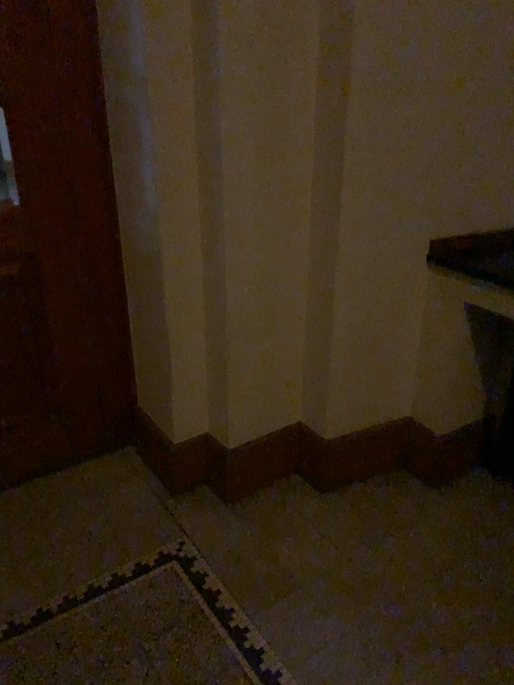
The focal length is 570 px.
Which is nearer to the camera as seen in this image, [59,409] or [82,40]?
[82,40]

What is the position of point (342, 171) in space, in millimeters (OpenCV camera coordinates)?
(268, -505, 1746)

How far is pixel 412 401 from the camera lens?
223cm

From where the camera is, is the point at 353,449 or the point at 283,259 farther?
the point at 353,449

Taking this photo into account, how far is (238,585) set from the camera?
5.95 feet

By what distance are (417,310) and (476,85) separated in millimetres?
775

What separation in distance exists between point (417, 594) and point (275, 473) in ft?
2.26

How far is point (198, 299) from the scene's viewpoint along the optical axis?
1.94 meters

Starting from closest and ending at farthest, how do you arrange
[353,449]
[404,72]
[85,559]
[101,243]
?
[404,72] < [85,559] < [101,243] < [353,449]

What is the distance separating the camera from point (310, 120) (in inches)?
70.8

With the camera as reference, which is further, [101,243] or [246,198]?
[101,243]

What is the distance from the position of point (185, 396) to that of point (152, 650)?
840 millimetres

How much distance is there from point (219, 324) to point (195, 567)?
2.67 ft

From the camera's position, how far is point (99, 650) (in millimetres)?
1610

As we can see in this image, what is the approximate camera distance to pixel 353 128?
1.70 metres

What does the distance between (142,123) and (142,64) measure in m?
0.16

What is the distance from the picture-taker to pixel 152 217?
187 cm

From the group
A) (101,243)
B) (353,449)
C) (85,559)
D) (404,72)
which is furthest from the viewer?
(353,449)

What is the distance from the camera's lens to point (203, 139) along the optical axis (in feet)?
5.54

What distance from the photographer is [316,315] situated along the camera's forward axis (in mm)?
2088

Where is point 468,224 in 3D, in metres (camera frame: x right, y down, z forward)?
(0.77, -0.40, 2.06)

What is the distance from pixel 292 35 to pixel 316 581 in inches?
66.3

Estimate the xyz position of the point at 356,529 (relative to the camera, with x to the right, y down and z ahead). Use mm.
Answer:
(362, 704, 2047)
